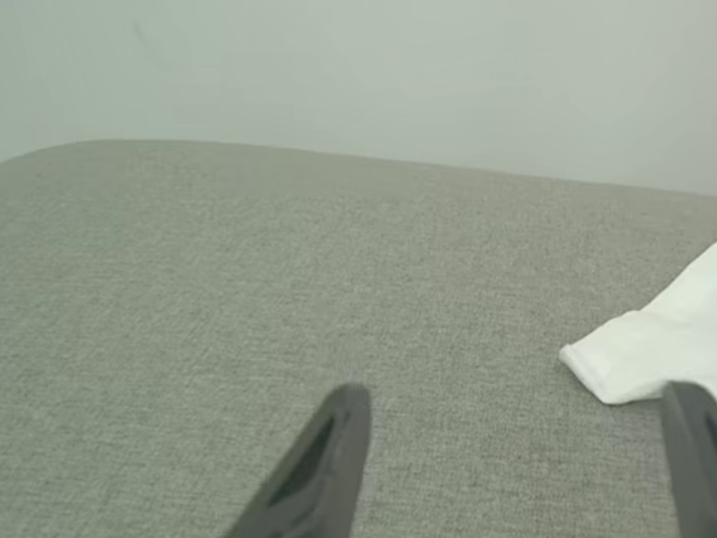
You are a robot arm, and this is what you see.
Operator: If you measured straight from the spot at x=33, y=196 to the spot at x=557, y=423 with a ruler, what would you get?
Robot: Roughly 0.327 metres in a straight line.
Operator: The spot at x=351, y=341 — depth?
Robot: Depth: 0.281 metres.
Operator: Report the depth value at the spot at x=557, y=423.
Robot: Its depth is about 0.234 metres.
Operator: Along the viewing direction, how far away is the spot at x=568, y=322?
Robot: Roughly 0.286 metres from the viewpoint.
